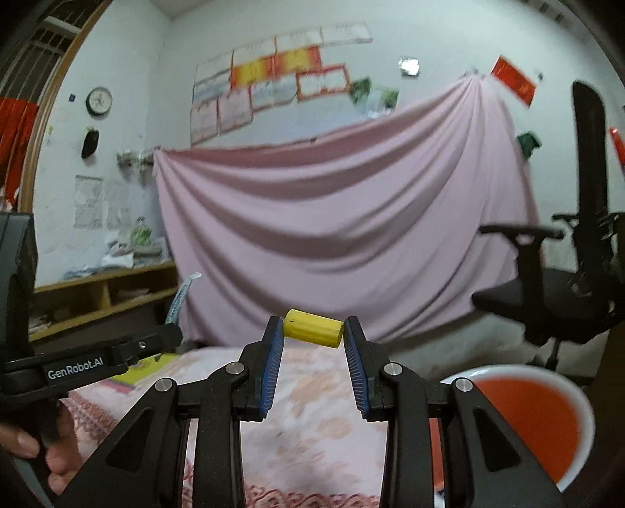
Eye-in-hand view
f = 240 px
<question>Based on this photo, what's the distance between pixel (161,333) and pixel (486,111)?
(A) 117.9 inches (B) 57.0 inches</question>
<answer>(B) 57.0 inches</answer>
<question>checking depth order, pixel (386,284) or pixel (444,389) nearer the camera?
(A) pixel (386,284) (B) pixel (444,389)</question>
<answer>(B) pixel (444,389)</answer>
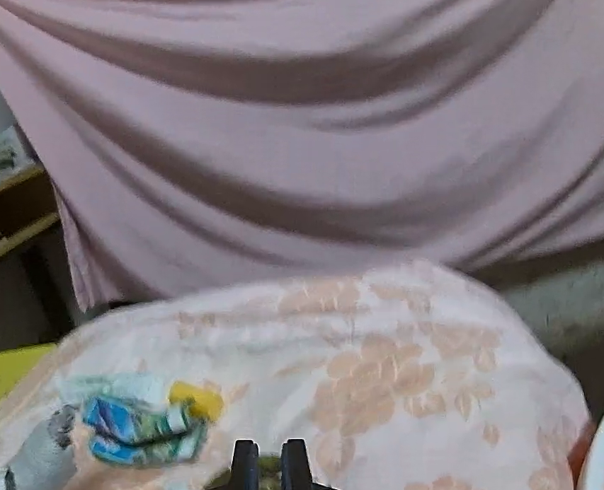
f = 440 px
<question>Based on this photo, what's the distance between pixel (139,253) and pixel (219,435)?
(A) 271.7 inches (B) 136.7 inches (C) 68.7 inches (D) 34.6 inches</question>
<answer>(D) 34.6 inches</answer>
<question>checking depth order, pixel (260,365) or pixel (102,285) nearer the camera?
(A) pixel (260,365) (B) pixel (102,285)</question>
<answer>(A) pixel (260,365)</answer>
